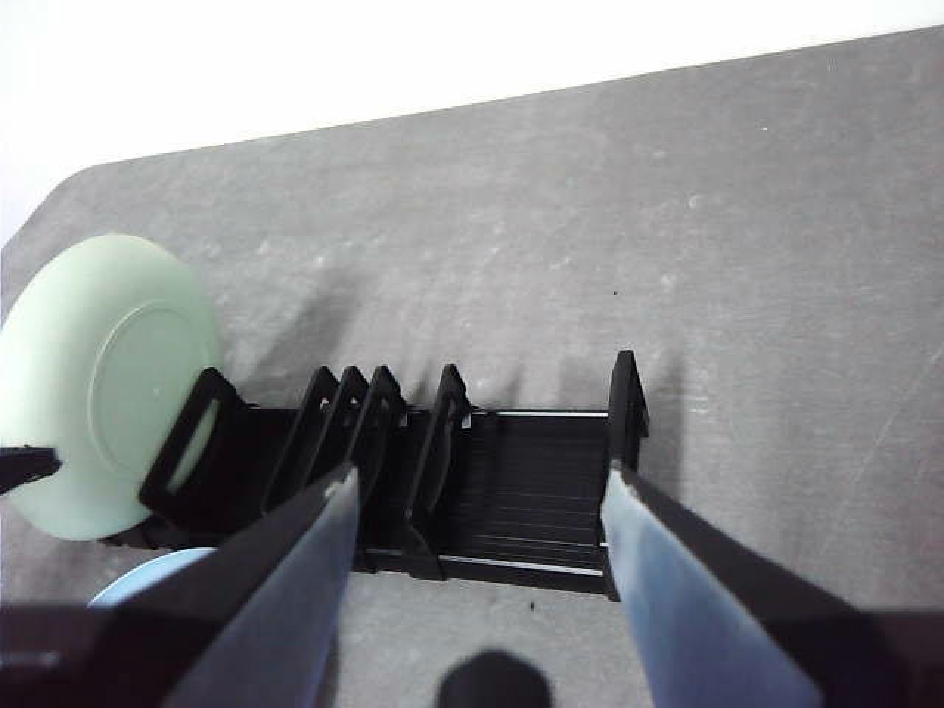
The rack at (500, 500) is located 0.296m from the end effector's fingertips.
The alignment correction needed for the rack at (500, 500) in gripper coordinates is 0.012m right and 0.168m down.
